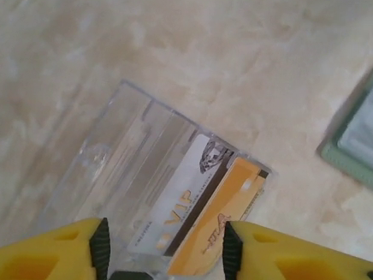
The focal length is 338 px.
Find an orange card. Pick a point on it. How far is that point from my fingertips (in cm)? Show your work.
Where the fingertips would meet: pixel (166, 236), depth ≈ 9.4 cm
Orange card: pixel (226, 213), depth ≈ 23.2 cm
Ahead = object depth − fingertip depth = 23.2 − 9.4 = 13.8 cm
Right of the fingertips ≈ 4.2 cm
Down from the fingertips ≈ 3.5 cm
Straight-line distance = √(ahead² + right² + down²) = √(13.8² + 4.2² + 3.5²) = 14.8 cm
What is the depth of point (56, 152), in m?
0.311
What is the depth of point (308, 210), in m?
0.242
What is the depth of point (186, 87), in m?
0.282
